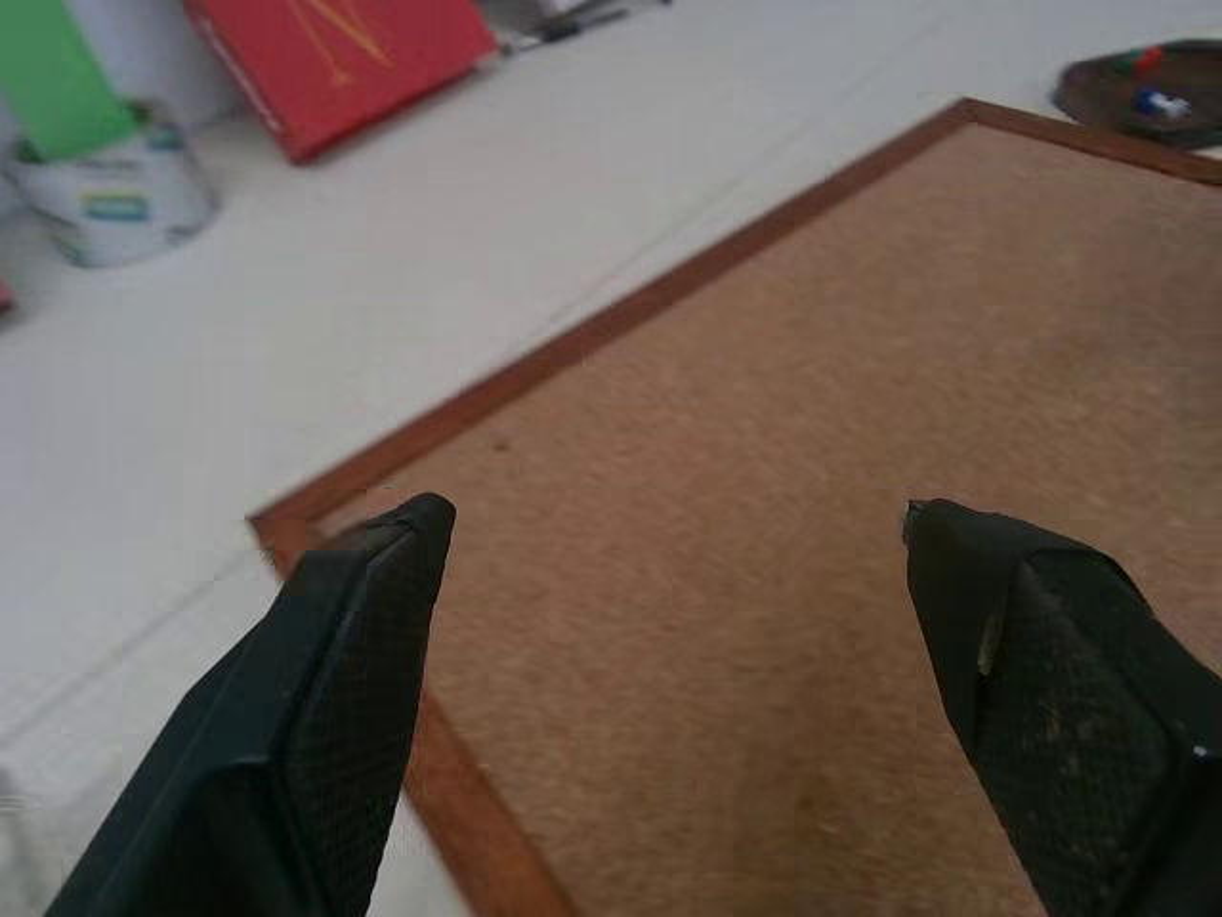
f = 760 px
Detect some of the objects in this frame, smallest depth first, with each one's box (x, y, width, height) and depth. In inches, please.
- cork board: [254, 103, 968, 812]; 7.7 in
- push pin: [1132, 90, 59, 30]; 13.8 in
- green strip: [0, 0, 137, 160]; 14.8 in
- red box: [183, 0, 313, 162]; 18.3 in

